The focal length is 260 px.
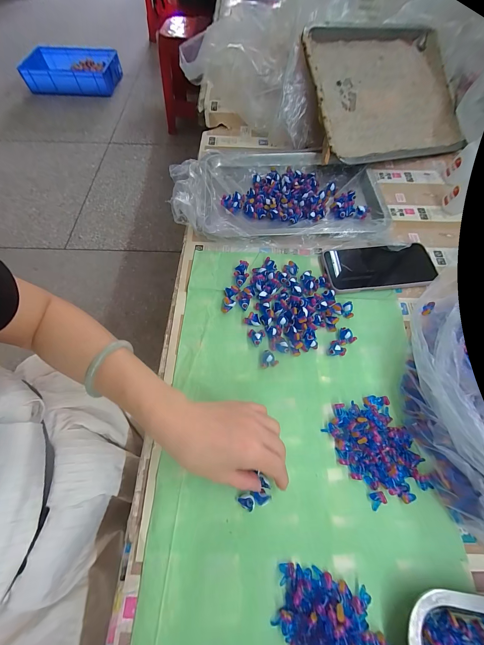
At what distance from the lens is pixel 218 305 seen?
35.9cm

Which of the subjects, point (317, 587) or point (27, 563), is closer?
point (317, 587)

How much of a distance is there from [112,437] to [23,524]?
0.370 feet

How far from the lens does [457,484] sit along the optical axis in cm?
25.7

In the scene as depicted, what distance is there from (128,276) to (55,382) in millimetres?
1057

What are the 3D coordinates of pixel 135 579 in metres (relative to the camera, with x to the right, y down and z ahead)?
(-0.098, 0.238, 0.237)

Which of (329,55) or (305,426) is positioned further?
(329,55)

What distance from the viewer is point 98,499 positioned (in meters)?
0.295

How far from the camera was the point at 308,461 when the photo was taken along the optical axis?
280 millimetres

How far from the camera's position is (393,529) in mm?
253

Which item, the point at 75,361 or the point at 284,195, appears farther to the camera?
the point at 284,195

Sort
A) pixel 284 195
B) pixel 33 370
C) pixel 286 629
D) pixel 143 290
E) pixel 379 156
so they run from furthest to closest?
pixel 143 290, pixel 379 156, pixel 284 195, pixel 33 370, pixel 286 629

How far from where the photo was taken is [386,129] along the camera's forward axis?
0.504 metres

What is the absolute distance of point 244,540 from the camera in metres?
0.249

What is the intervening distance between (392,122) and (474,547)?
668 millimetres

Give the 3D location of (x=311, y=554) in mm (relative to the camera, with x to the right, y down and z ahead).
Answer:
(66, 221, 245)

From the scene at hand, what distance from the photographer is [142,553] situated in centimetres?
24.4

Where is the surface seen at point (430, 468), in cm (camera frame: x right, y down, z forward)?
(20.3, 15.7, 27.8)

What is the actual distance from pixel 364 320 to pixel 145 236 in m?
1.406

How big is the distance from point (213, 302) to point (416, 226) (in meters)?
0.372

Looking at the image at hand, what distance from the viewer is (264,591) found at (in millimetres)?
236

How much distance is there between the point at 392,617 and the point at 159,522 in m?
0.225

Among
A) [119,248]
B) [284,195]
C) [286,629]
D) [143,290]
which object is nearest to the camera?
[286,629]
